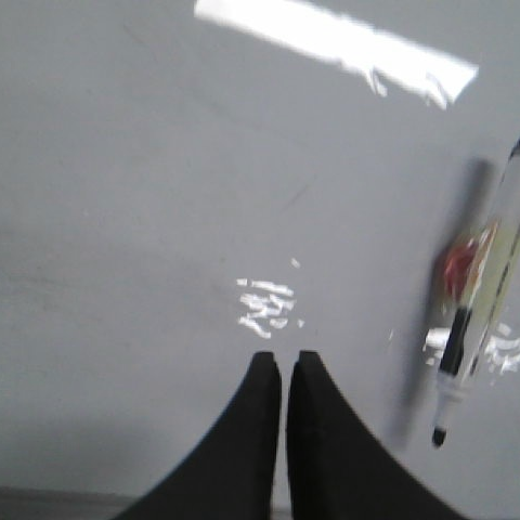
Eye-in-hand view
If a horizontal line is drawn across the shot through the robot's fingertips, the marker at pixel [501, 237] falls above it.
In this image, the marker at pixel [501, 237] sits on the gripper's right.
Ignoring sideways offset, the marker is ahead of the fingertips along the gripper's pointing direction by 12 centimetres.
